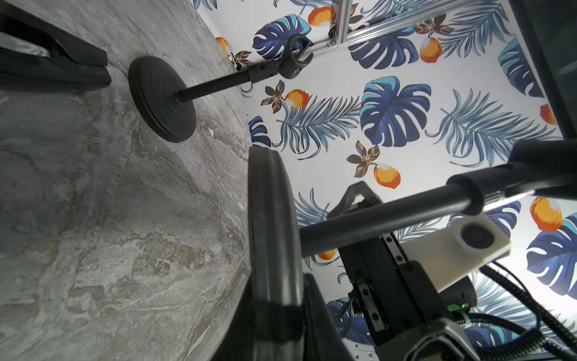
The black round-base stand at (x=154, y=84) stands 2 cm high.
